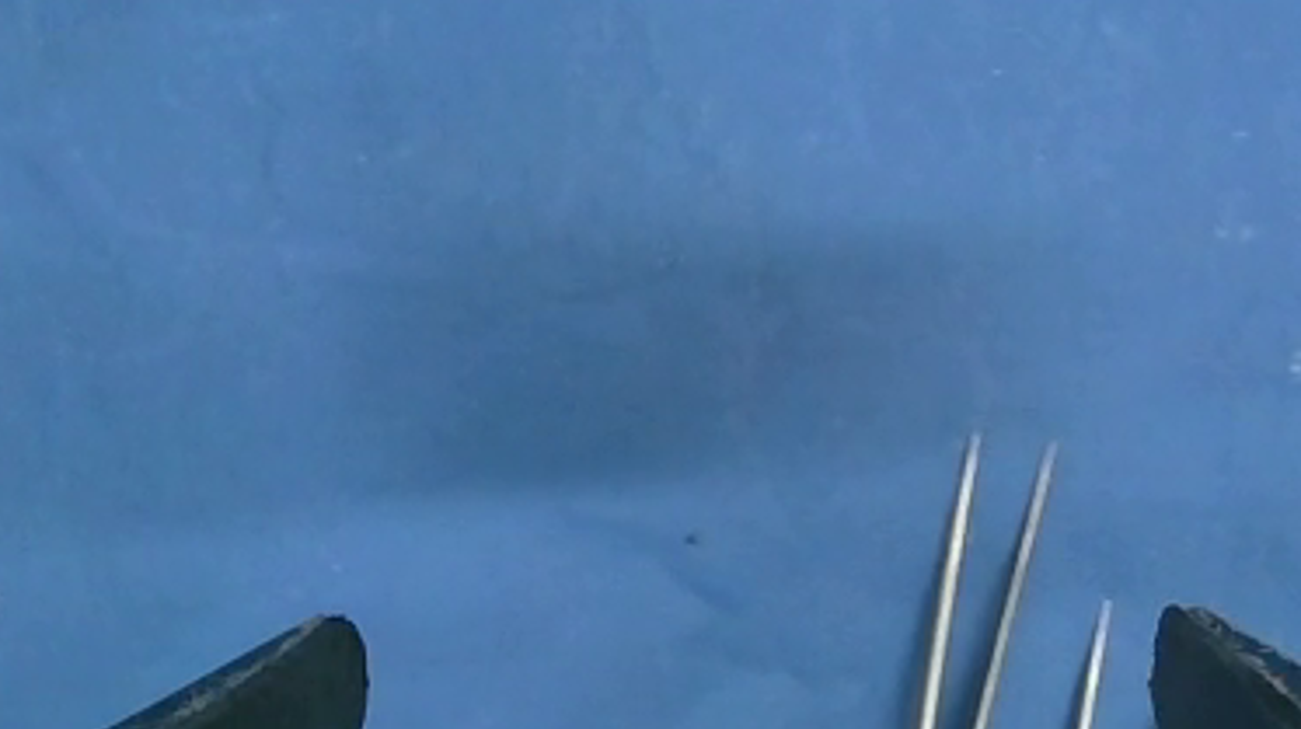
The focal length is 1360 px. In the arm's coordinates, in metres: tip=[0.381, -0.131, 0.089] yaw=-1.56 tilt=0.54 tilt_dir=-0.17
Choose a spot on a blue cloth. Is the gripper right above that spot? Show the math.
Blue cloth: pixel (437, 99)
Where the gripper would land: (731, 439)
Gap right in the image ≈ -0.039 m
Gap up in the image ≈ 0.051 m
Image right, in the arm's axes = (cos(yaw), sin(yaw)) = (cos(-1.56), sin(-1.56)) = (0.011, -1.000)
Image up, in the arm's axes = (-sin(yaw), cos(yaw)) = (1.000, 0.011)
Move = gap right × image right + gap up × image up = -0.039 × (0.011, -1.000) + 0.051 × (1.000, 0.011) = (0.051, 0.040) m
New position = tip + move = (0.381, -0.131) + (0.051, 0.040) = (0.432, -0.091) m
Length of the move = √(0.051² + 0.040²) = 0.065 m
Lined up (within 0.02 m)? 0.065 ≥ 0.02, so no
